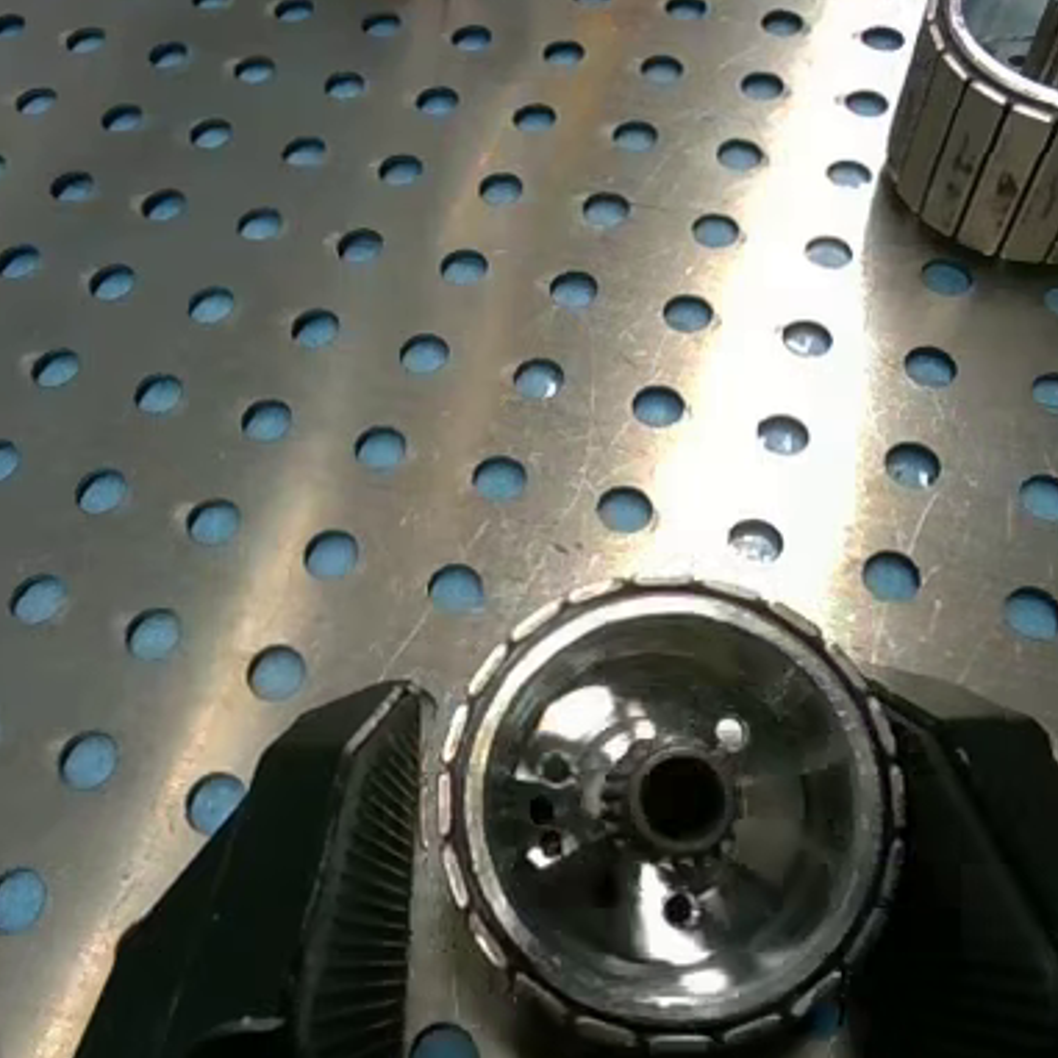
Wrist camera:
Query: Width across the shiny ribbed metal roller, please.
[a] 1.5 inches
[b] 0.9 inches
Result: [a] 1.5 inches
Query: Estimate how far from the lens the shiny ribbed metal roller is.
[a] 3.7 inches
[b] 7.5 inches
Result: [a] 3.7 inches
